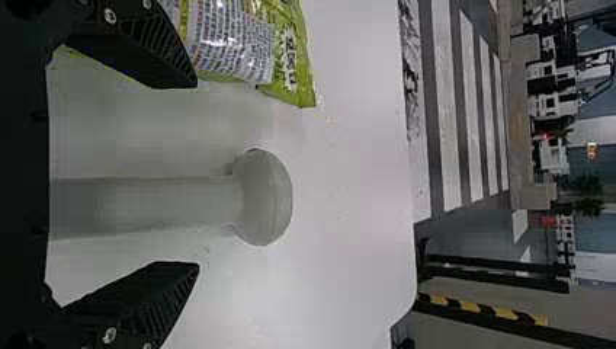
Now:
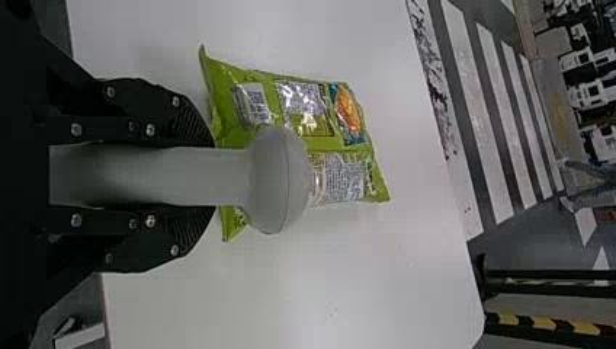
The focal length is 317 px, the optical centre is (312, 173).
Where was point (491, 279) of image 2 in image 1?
[430, 263]
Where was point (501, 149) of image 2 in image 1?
[461, 140]
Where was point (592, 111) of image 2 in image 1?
[545, 122]
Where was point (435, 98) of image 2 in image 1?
[407, 75]
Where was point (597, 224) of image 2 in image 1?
[528, 226]
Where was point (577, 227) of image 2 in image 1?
[512, 226]
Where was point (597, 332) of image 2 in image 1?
[514, 317]
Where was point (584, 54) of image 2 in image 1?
[549, 66]
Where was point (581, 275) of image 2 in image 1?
[508, 266]
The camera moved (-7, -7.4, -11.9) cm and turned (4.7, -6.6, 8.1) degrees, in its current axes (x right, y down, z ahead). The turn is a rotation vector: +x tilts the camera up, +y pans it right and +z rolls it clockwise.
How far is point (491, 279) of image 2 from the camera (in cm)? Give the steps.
Match in image 1: (430, 263)
Lens distortion: small
Without the rotation = (430, 263) rotated by (-4.7, 6.6, -8.1) degrees = (492, 276)
Shift in y = 276 - 279 = -3 px, too small to triangulate
Depth by eye: about 242.9 cm
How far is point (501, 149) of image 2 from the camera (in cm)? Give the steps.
Match in image 1: (461, 140)
Lens distortion: small
Without the rotation = (461, 140) rotated by (-4.7, 6.6, -8.1) degrees = (502, 140)
Shift in y = 140 - 149 = -9 px, too small to triangulate
Depth by eye: about 336.1 cm
